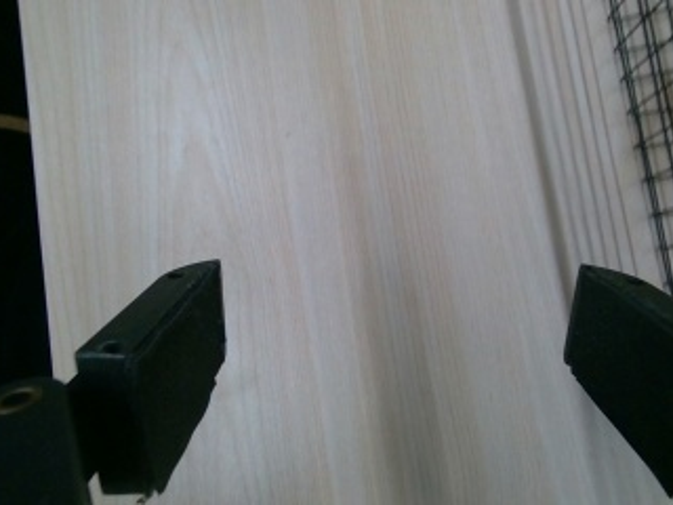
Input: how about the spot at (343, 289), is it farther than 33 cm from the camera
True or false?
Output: false
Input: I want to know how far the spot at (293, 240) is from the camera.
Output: Looks like 18.4 cm.
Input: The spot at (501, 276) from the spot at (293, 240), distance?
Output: Looks like 8.3 cm.
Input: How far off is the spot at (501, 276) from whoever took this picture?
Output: 17.6 cm.
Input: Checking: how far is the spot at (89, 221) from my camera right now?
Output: Maybe 19.3 cm.
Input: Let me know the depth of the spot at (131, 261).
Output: It's roughly 19.0 cm from the lens.
